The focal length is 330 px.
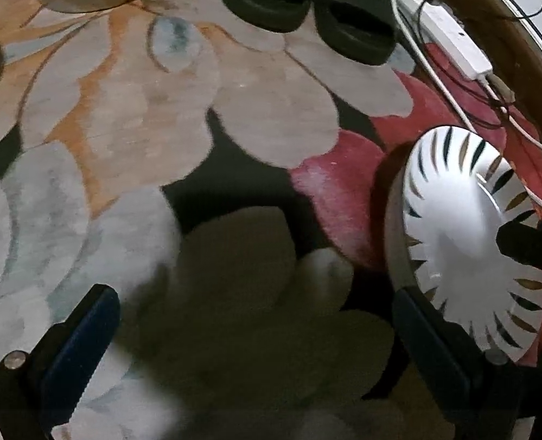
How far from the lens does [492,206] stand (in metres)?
0.266

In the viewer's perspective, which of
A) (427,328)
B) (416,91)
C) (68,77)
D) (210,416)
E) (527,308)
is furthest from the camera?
(416,91)

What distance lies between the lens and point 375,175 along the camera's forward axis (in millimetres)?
265

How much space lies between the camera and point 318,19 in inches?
11.81

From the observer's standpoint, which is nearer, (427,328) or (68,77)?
(427,328)

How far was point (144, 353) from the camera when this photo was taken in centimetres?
17.0

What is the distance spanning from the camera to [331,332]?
21.0 cm

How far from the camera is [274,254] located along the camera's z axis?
21.5cm

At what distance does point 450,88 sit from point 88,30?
414mm

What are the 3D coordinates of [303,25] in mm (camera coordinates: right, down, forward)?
(35, -199, 302)

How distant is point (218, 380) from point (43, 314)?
0.360 feet

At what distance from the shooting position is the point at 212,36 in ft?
0.845

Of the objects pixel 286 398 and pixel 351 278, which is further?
pixel 351 278

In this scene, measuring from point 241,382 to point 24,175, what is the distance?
18.8 cm

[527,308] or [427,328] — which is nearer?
[427,328]

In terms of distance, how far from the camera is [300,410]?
0.187 meters

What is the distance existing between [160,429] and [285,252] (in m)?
0.137

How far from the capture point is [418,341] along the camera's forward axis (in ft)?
0.303

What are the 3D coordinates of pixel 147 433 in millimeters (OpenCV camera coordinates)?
(-69, 124, 155)

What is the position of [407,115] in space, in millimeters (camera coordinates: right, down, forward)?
(139, -103, 306)

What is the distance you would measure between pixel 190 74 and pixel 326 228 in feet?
0.513

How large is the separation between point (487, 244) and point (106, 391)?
0.307 meters

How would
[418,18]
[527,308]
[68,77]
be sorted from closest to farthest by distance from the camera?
[68,77] < [527,308] < [418,18]
